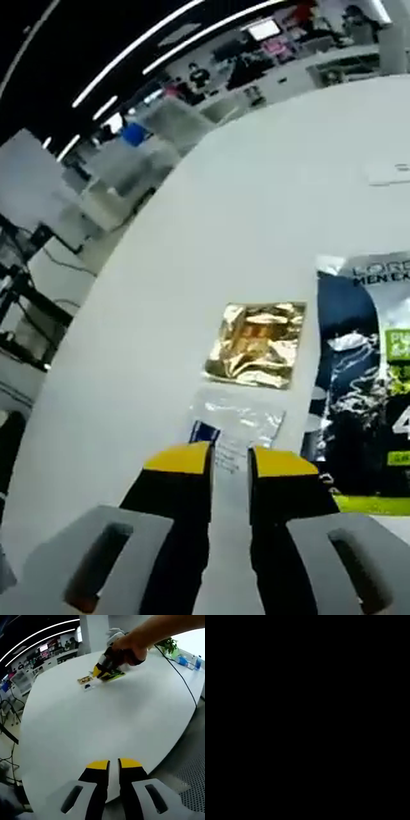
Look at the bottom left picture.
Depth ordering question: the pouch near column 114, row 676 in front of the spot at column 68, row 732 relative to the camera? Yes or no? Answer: no
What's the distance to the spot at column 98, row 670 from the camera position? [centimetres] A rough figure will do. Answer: I'd estimate 28 cm.
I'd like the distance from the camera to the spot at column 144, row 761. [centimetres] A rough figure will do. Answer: It's roughly 14 cm from the lens.
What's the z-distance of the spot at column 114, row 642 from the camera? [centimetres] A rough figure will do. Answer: I'd estimate 19 cm.
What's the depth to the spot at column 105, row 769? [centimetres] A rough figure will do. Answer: 8 cm or so.
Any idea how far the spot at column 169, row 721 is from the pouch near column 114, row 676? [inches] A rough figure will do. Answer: Roughly 11 in.
